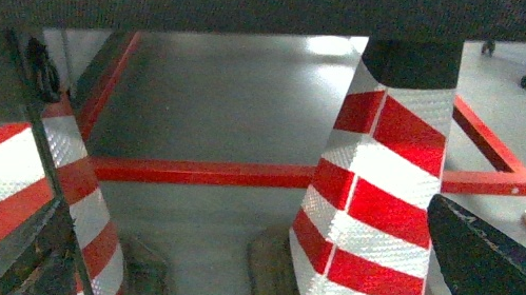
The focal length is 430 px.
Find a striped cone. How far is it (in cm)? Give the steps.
Location: (359, 242)
Opposite edges: (314, 174), (436, 193)
Span in the image = √((436 - 314)² + (193 - 174)²) = 123 px
Actual span ≈ 18.6 cm
Depth = focal length × actual span / span in the image = 430 × 18.6 / 123 = 65.0 cm
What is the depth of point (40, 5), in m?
0.156
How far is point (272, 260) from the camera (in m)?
0.884
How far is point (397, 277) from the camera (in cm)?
67.2
